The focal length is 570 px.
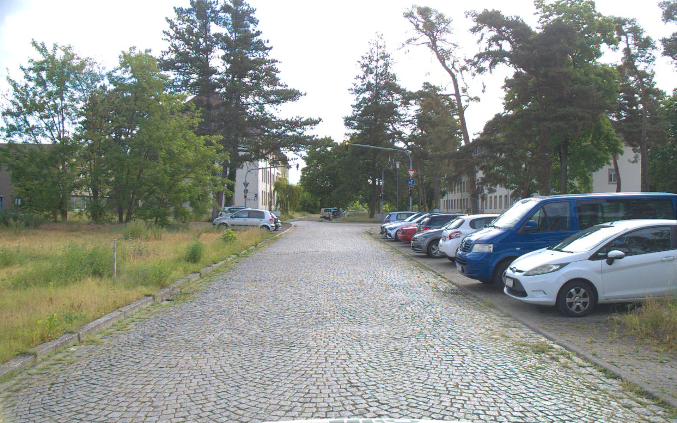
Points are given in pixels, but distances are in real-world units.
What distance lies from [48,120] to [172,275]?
27141 mm

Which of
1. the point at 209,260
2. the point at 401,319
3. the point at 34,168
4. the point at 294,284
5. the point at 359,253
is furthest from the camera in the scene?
the point at 34,168

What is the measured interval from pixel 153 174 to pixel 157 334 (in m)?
25.0

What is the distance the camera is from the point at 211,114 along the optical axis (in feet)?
161

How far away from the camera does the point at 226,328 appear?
7583mm

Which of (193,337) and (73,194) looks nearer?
(193,337)

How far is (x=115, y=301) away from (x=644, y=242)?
358 inches

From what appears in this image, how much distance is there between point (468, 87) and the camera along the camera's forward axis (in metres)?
52.0

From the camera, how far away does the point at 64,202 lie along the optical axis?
3317 centimetres

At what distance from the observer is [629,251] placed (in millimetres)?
9212

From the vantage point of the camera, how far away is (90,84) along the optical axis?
100ft

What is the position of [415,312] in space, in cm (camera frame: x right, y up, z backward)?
(112, -157, -896)

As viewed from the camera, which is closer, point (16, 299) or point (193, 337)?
point (193, 337)

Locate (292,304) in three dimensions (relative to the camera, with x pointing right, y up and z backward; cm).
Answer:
(-83, -149, -925)

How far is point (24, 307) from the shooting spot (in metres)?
8.42

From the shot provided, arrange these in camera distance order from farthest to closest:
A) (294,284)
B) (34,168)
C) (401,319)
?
(34,168)
(294,284)
(401,319)

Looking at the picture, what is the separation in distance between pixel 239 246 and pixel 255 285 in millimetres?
9497

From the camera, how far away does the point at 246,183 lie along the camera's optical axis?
243 ft

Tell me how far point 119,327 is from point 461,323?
486 centimetres

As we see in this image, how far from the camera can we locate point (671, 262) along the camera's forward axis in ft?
29.9

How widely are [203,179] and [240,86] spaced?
1836 centimetres

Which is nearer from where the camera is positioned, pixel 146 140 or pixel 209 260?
pixel 209 260

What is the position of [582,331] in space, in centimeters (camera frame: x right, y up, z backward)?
(330, -163, -787)
